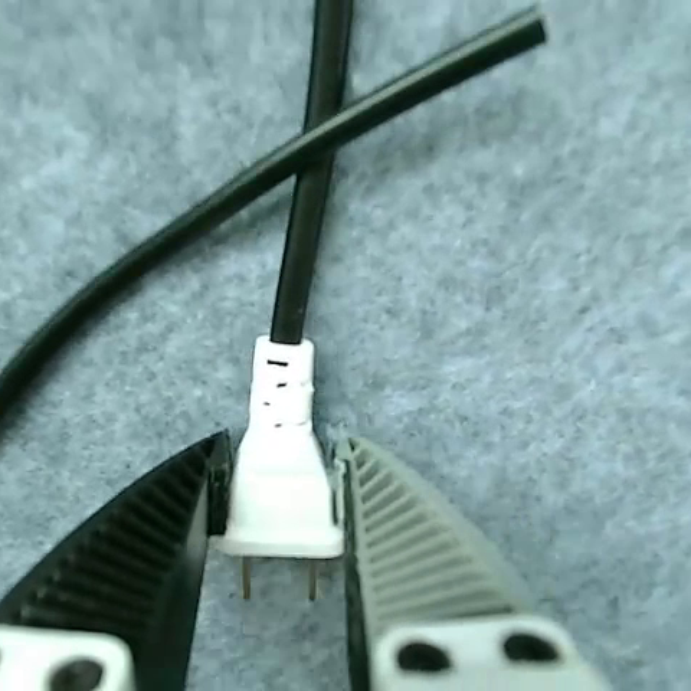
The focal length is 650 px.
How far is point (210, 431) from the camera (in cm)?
12.2
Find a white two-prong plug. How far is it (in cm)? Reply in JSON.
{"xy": [281, 510], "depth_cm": 11.3}
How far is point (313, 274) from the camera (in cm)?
10.7
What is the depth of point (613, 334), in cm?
11.8
